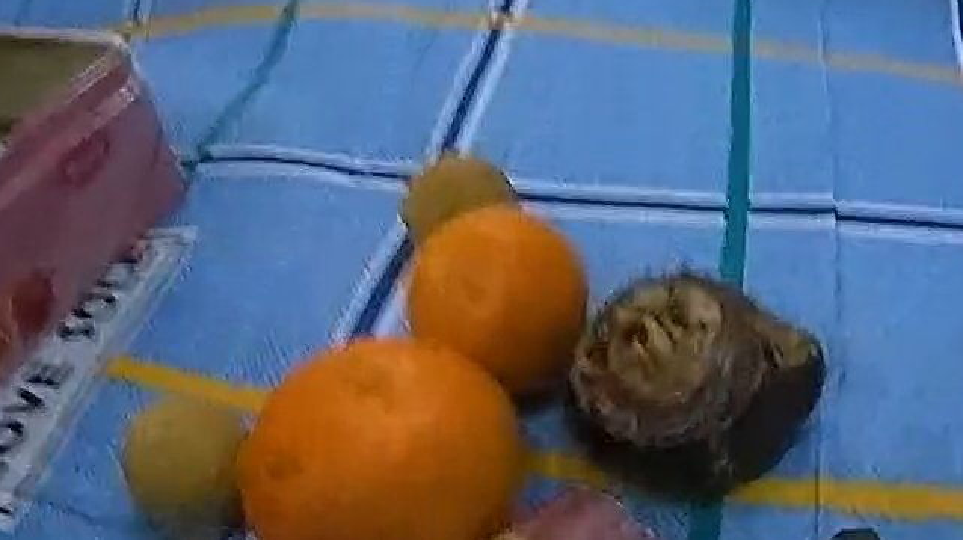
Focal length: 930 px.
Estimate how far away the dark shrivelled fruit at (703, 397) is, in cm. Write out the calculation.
Actual span ≈ 4.2 cm
Edges: (585, 332), (793, 447)
Apparent span = sqrt((793 - 585)^2 + (447 - 332)^2) = 238 px
Depth = focal length * actual span / apparent span = 930 * 4.2 / 238 = 16.4 cm
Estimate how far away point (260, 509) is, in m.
0.138
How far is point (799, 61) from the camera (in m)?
0.265
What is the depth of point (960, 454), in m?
0.158
